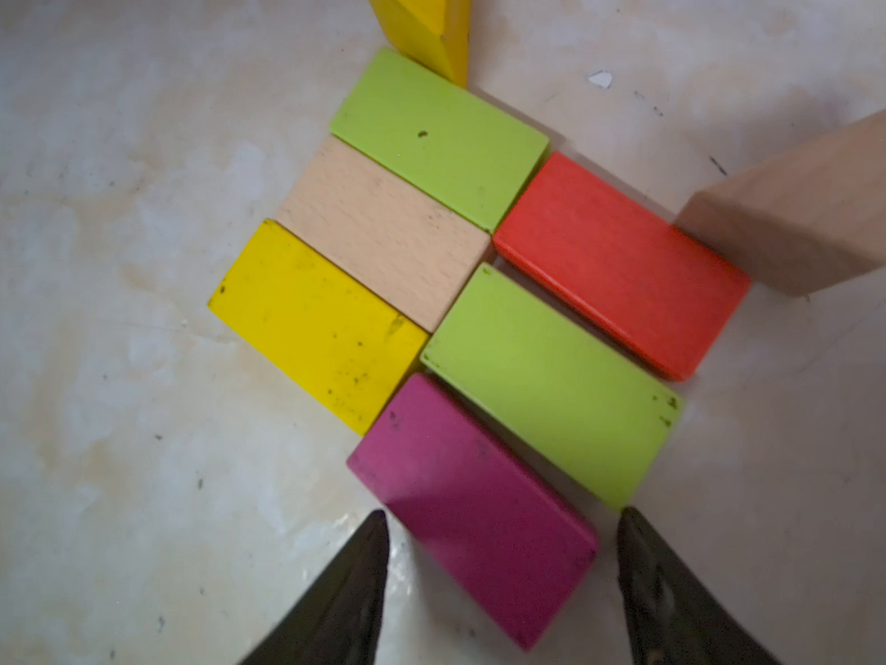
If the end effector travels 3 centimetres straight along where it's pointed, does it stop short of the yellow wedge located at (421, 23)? yep
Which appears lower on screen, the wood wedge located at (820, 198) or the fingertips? In the photo, the fingertips appear lower than the wood wedge located at (820, 198).
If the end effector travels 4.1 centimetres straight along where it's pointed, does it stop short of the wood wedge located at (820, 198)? nope
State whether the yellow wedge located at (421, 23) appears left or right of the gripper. Looks like left.
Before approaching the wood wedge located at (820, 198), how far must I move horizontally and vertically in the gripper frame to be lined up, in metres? You'd move 0.066 metres right and 0.074 metres up.
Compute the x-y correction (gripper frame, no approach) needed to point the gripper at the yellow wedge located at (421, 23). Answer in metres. Move 0.021 metres left and 0.108 metres up.
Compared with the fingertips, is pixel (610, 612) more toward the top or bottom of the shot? Pixel (610, 612) is closer to the bottom edge than the fingertips.
